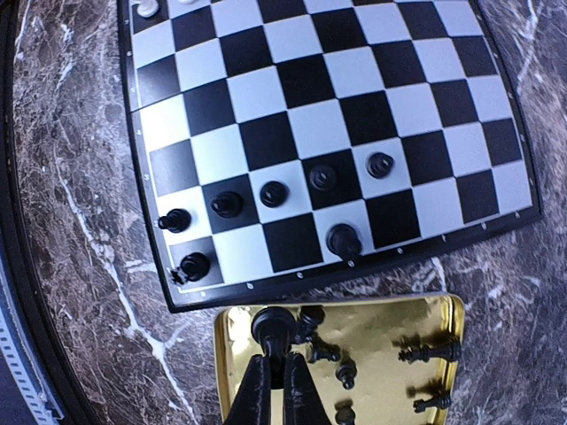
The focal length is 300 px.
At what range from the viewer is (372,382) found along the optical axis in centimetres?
19.5

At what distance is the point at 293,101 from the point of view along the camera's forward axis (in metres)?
0.17

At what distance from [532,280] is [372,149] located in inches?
6.94

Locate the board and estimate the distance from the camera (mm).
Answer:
(353, 81), 171 mm

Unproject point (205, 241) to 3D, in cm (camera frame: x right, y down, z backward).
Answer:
(-4.3, 1.7, -18.5)

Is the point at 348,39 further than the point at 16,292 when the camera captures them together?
No

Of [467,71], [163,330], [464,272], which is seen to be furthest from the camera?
[163,330]

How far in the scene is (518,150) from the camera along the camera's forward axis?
0.16 metres

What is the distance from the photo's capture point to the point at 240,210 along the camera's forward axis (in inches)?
7.11

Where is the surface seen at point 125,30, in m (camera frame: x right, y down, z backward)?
(-0.115, -0.140, -0.184)

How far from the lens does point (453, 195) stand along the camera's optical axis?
0.17 m

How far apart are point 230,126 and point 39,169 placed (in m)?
0.19

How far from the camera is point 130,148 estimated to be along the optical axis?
0.19m

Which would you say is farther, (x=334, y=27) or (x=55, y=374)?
(x=55, y=374)

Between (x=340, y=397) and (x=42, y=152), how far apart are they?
322mm

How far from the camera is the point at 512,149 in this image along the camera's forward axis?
0.16m

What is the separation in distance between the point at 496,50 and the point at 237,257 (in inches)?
9.36

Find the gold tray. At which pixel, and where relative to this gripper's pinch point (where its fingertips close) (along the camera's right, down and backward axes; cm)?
(390, 314), offset (7.9, 1.8, -9.8)

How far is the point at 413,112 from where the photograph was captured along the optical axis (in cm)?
16.9
